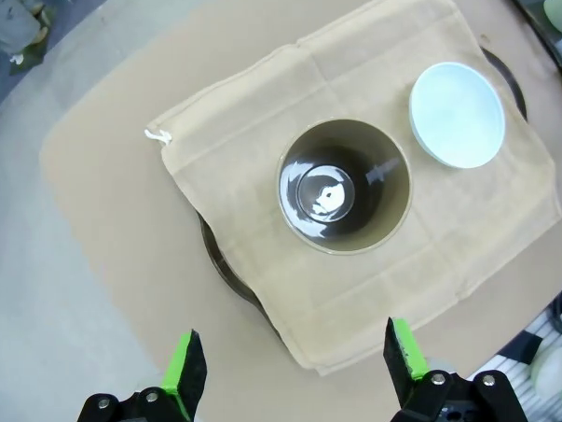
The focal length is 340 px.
1. What distance separates the tall tan handleless cup @ column 345, row 185 from the camera? In centimeters, please.
approx. 31.5 cm
2. Compare the depth of point column 21, row 35 and point column 56, row 21. Which is farther?
point column 56, row 21
3. How far into the scene is point column 167, row 143, counting from the camera? In centimeters, please.
approx. 37.2 cm
